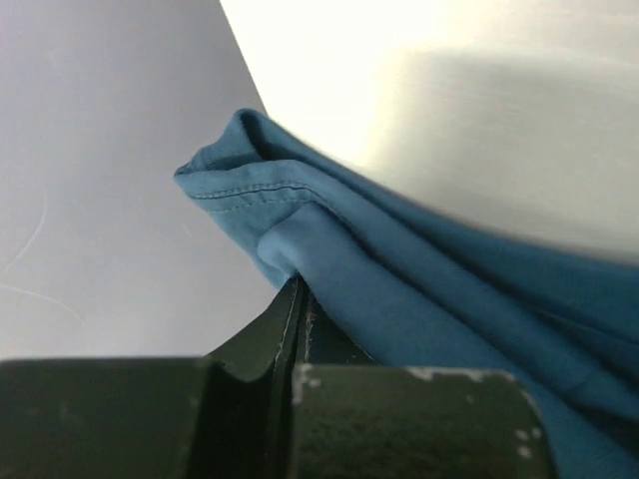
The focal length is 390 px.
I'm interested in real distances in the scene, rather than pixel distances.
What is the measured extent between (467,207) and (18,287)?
0.173 meters

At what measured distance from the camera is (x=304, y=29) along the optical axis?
8.5 centimetres

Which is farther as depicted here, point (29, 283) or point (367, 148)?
point (29, 283)

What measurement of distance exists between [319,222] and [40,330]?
140mm

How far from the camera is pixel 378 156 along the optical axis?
0.101 m

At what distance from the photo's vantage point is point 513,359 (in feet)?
0.311

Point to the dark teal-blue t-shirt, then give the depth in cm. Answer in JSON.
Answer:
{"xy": [429, 289], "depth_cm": 10.6}

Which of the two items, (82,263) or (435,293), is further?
(82,263)

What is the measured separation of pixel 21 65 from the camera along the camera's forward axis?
12.5cm

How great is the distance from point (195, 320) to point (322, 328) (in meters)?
0.155

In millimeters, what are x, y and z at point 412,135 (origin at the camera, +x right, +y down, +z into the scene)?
(21, -25, 88)

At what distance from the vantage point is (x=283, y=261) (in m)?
0.135

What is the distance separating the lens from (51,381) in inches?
1.26

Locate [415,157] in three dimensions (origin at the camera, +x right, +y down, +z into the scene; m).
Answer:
(0.023, -0.021, 0.092)

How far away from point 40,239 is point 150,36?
8.9cm

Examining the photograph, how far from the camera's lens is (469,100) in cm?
7.1

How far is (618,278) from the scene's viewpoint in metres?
0.077

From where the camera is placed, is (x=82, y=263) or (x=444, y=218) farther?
(x=82, y=263)
